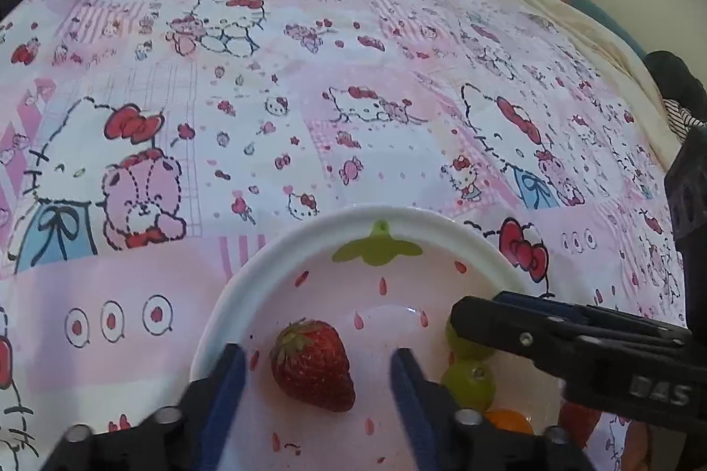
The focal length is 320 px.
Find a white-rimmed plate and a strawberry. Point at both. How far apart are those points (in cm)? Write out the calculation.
White-rimmed plate: at (231, 297), depth: about 12.9 cm
Strawberry: at (315, 365), depth: about 12.3 cm
Difference across the image: about 4.3 cm
Depth difference = 12.9 - 12.3 = 0.6 cm
Distance = sqrt(difference across the image^2 + depth difference^2) = sqrt(4.3^2 + 0.6^2) = 4.3 cm
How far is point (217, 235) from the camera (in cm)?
14.5
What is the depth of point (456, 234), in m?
0.171
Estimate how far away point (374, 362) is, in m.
0.159
